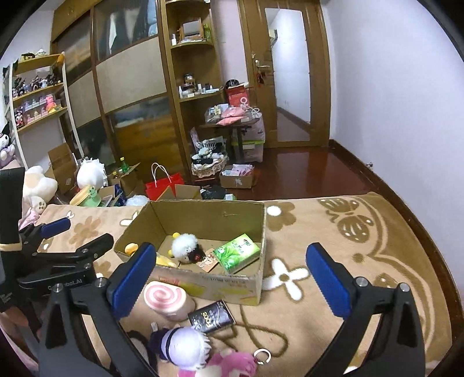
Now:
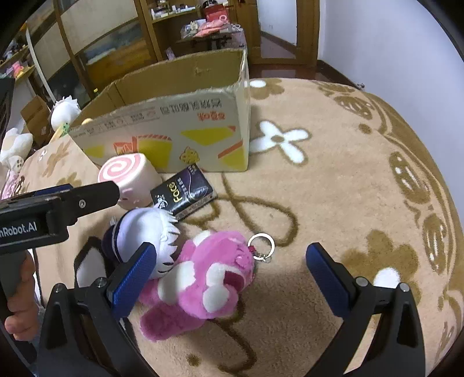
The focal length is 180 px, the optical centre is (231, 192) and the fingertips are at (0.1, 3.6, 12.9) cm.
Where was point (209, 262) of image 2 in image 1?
[231, 369]
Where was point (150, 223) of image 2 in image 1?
[192, 342]
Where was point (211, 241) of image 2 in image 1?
[233, 358]
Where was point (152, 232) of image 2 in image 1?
[194, 348]
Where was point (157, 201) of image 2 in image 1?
[194, 323]
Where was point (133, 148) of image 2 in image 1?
[175, 282]
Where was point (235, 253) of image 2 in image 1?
[246, 365]
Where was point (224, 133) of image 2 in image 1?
[245, 292]
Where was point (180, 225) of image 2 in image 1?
[209, 339]
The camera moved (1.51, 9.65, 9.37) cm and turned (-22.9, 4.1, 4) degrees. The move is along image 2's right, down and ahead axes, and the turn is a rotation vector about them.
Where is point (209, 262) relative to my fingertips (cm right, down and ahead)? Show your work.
Match in image 1: (231, 369)
Lens distortion: too large to triangulate
Depth ≈ 11.8 cm
Right of the camera ≈ -1.5 cm
Down from the camera ≈ 4.9 cm
Offset = (right, down, depth) - fingertips = (-1.5, 4.9, 11.8) - (0.1, 3.6, 12.9) = (-1.6, 1.3, -1.1) cm
Between the fingers? yes
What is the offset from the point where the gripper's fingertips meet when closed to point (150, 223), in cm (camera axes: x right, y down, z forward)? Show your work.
Match in image 1: (192, 342)
Lens distortion: significant, but it mostly cancels in the depth
Corrected for the turn = (192, 342) rotated by (22.9, -4.1, -4) degrees = (194, 250)
Shift in x = 194 - 150 = 44 px
Pixels from centre = 194 - 231 = -37 px
Depth = (focal length · move right - pixels from centre · move ahead) / shift = (180 · 1.51 - (-37) · 9.37) / 44 = (271.8 - (-346.69)) / 44 = 618.49 / 44 = 14.1 cm
Right of the camera ≈ -7.0 cm
Down from the camera ≈ 2.6 cm
Offset = (right, down, depth) - fingertips = (-7.0, 2.6, 14.1) - (0.1, 3.6, 12.9) = (-7.1, -1.0, 1.2) cm
Between the fingers? no
